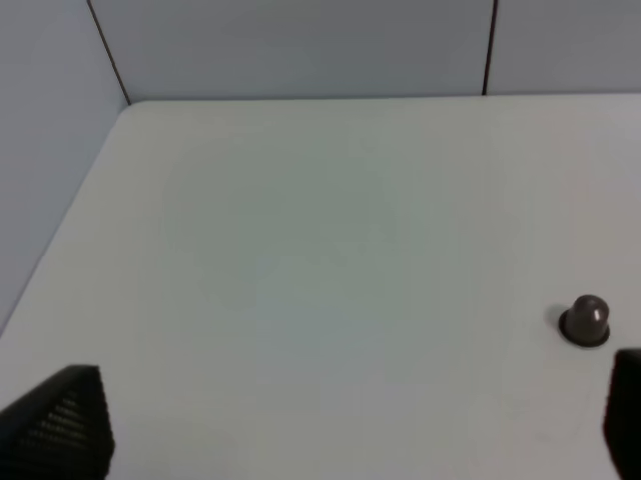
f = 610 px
Is the surface at (571, 104) nearer the camera than the surface at (235, 323), or is it the reverse?
surface at (235, 323)
Is the surface at (437, 204) nearer the camera than the surface at (221, 113), or is it the reverse?
surface at (437, 204)
Is the surface at (40, 263) nearer the camera than the surface at (291, 404), or is it the reverse?
surface at (291, 404)
how far the surface at (437, 204) from the surface at (235, 323)
Use centimetres. Just the number.
20.2
How far is the surface at (291, 404) located from the surface at (221, 113) in centimetres? Just the number.
35.6
If I'm looking through this camera, how far away is the surface at (19, 294) in centimetres? Just the number.
48.2
If you stretched a string from the surface at (40, 263) straight to the surface at (571, 104), how long would it be in centimetres? Just the number.
51.8
